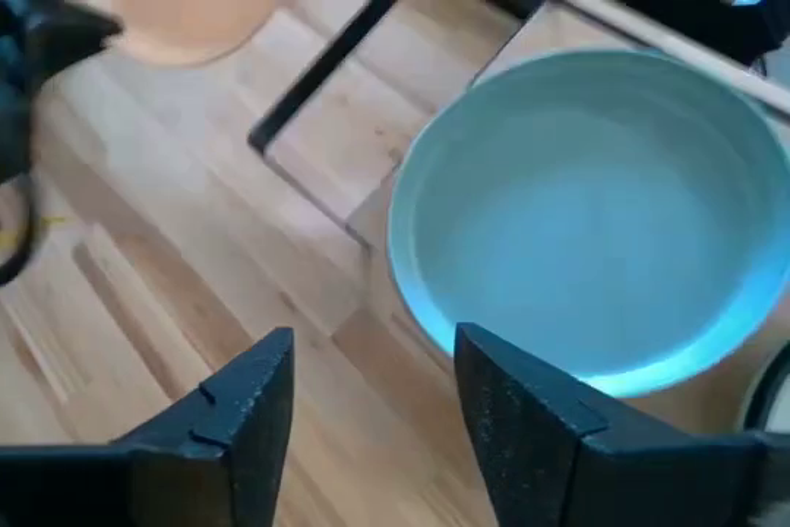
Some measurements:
Left or right of the gripper: the off-white plate at (590, 227)? Tell me briefly.
Right, no doubt.

If we only count the gripper's forward direction, how far is the off-white plate at (590, 227) from the fingertips? Tell me briefly.
Still 0.152 m.

